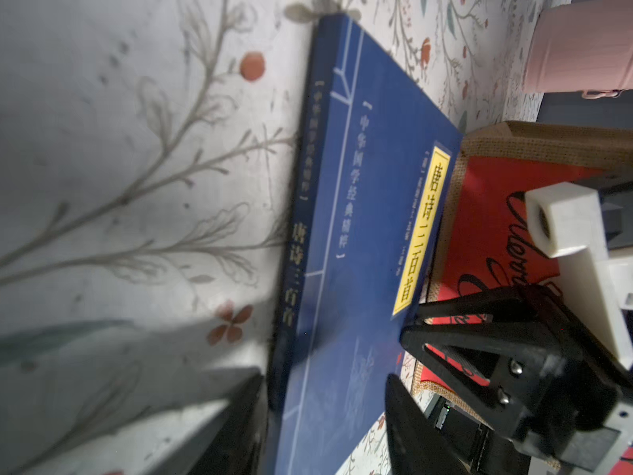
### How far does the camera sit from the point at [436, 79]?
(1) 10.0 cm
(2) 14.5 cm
2

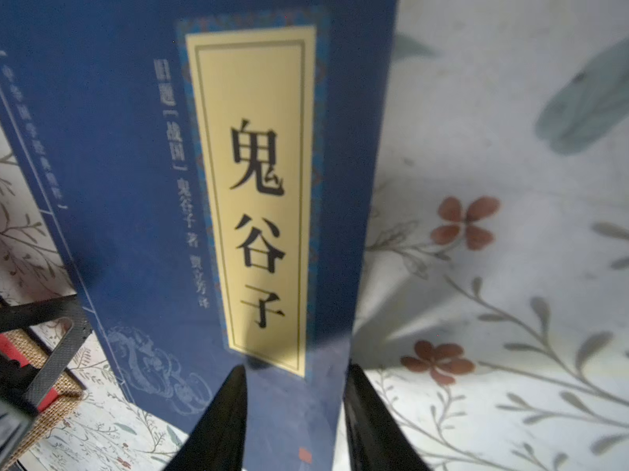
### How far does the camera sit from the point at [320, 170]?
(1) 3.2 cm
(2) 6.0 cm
2

